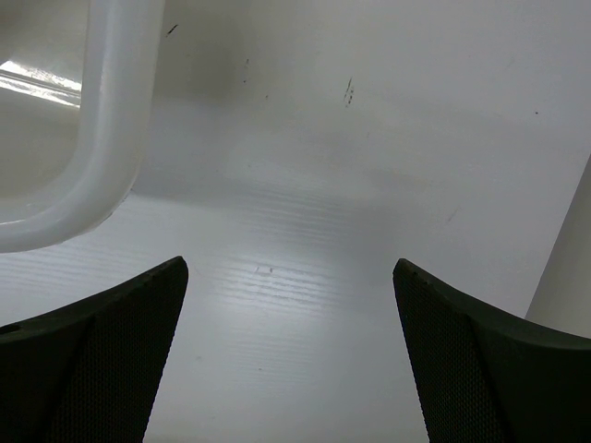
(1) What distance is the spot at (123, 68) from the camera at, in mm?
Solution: I'd estimate 104 mm.
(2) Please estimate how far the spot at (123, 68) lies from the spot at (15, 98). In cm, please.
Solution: 14.9 cm or so.
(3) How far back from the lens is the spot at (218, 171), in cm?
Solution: Looks like 24.1 cm.
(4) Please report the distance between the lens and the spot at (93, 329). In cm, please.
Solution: It's about 8.4 cm away.
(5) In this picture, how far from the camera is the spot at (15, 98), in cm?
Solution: Close to 20.2 cm.
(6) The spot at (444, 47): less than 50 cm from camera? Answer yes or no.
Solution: Yes
